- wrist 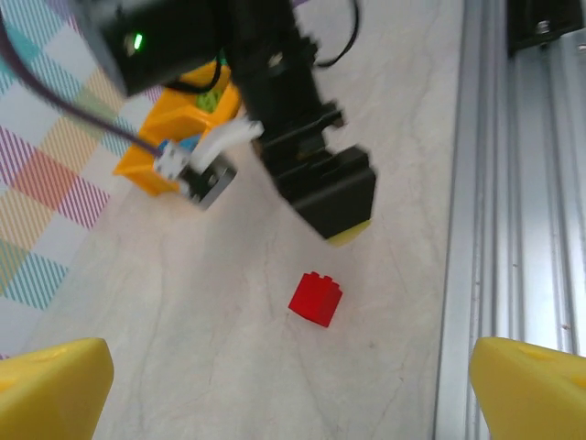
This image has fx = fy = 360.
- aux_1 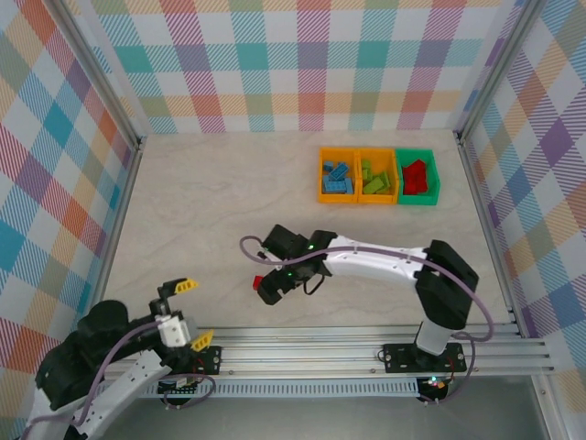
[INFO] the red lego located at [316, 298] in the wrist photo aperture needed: 0.042 m.
